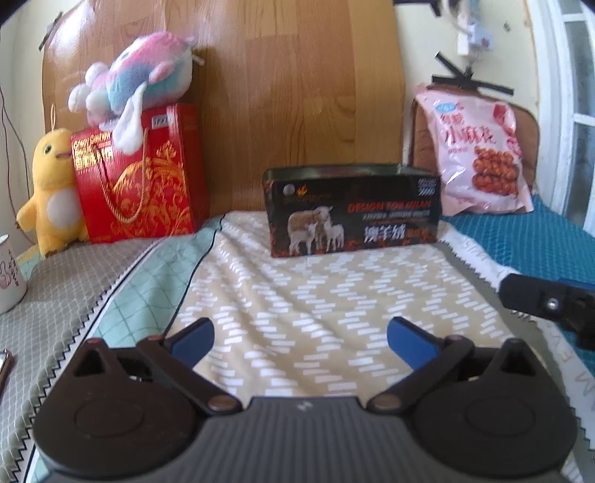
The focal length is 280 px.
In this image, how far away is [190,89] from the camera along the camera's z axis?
374mm

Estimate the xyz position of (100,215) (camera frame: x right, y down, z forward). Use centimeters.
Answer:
(-32.2, -6.3, 34.7)

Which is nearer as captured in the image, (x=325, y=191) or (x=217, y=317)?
(x=217, y=317)

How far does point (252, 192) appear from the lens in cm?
46.6

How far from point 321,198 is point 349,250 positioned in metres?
0.066

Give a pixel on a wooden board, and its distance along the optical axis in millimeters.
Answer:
(297, 93), 390 millimeters

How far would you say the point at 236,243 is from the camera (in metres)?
0.326

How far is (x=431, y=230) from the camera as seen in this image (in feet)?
0.984

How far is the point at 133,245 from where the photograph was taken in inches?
13.08

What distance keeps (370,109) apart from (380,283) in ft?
1.054

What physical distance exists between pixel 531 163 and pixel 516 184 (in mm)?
226

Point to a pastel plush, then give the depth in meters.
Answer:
(137, 78), 0.248 meters

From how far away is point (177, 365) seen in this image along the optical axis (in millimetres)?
73

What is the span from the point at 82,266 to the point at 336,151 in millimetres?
437

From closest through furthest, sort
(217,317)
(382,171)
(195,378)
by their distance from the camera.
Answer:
(195,378) → (217,317) → (382,171)

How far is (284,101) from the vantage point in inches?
15.61

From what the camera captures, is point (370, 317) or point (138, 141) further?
point (138, 141)

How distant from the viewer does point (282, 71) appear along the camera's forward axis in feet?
1.219

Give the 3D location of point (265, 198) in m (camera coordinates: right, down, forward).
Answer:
(-0.039, -0.056, 0.269)

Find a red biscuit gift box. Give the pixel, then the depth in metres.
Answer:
(137, 174), 0.332 metres

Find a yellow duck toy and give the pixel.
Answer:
[52,193]
